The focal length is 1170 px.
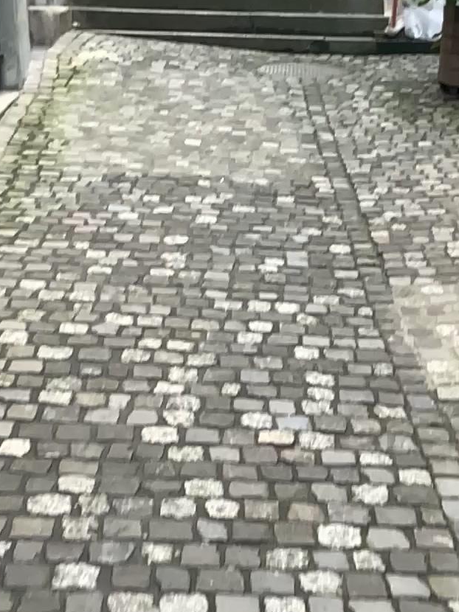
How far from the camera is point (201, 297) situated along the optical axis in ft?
13.9

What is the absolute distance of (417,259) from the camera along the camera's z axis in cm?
470

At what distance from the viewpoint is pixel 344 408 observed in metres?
3.42

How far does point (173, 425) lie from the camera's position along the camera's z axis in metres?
3.27

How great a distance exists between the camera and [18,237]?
481 centimetres

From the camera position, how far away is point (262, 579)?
8.34 ft

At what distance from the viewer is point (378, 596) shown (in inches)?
98.5
